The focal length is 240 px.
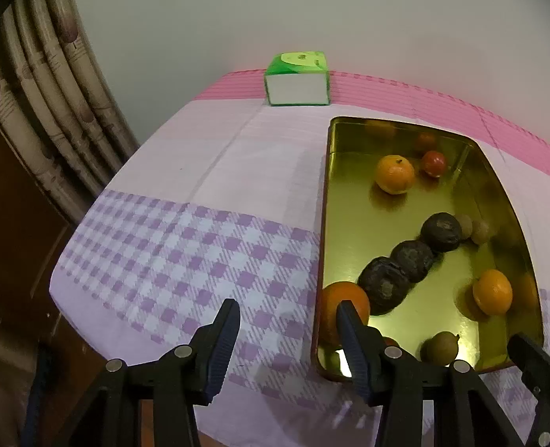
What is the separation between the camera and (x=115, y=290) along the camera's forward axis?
19.6 centimetres

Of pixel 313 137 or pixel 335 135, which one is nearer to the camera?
pixel 335 135

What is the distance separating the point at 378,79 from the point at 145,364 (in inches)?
21.57

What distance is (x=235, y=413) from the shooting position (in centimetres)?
12.8

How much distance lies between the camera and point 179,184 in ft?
0.883

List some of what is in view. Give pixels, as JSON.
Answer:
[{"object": "gold tray", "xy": [518, 227]}, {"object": "curtain", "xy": [49, 105]}]

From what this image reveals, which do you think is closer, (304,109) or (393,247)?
(393,247)

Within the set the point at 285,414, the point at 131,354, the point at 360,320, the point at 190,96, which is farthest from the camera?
the point at 190,96

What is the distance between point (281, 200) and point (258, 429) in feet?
0.642

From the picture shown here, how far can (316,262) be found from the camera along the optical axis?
189mm

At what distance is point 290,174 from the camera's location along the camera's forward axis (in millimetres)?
251

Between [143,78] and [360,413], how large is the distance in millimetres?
890

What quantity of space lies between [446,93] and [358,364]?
21.24 inches

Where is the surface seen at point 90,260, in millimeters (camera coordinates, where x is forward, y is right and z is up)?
(223, -219, -39)

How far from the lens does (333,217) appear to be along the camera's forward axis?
21.1 cm

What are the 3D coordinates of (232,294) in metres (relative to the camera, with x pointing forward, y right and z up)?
(0.182, -0.033, -0.055)

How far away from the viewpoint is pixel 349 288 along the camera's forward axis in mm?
137

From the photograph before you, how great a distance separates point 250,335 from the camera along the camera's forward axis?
16.1 centimetres
